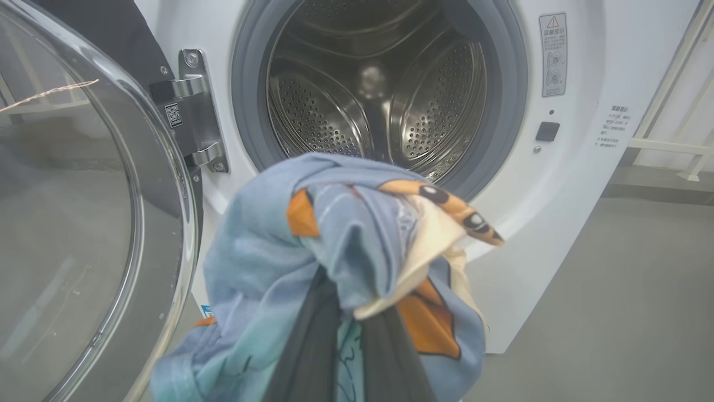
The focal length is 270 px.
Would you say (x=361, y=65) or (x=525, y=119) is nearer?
(x=525, y=119)

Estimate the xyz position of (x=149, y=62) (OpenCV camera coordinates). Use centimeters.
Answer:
(-17.2, -11.1, 22.5)

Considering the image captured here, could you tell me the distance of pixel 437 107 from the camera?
2.025 feet

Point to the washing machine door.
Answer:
(72,195)

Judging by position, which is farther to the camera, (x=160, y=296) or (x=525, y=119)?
(x=525, y=119)

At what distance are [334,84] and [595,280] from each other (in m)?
0.844

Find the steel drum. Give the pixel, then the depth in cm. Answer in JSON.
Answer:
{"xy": [379, 84], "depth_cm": 56.9}

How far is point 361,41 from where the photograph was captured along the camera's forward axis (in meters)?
0.513

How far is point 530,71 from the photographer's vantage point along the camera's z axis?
0.281m

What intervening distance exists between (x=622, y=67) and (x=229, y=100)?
1.333ft

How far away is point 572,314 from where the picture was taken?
63.0cm

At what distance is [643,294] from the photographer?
0.683 m

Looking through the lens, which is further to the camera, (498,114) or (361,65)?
(361,65)

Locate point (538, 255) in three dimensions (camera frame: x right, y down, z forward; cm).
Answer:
(26.1, 8.6, 38.8)

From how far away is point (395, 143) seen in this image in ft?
2.136

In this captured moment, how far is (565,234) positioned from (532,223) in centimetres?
5.6

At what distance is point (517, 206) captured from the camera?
1.183 feet

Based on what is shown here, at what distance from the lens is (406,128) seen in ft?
2.089

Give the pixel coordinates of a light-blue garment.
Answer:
(335, 235)

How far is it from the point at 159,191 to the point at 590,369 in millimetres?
772
